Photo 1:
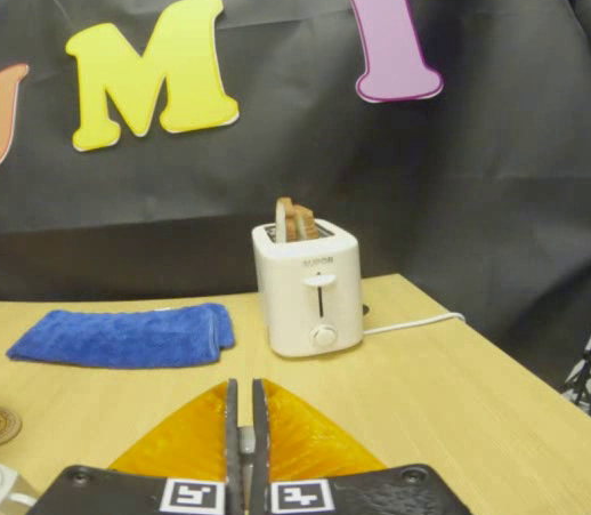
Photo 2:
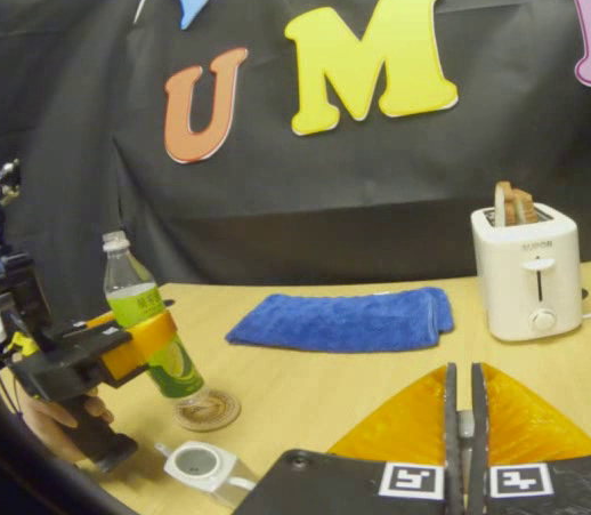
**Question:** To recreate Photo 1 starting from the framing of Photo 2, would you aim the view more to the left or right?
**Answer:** right

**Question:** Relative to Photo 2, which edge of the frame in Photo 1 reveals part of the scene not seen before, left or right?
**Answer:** right

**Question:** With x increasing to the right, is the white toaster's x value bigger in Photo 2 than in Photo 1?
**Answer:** yes

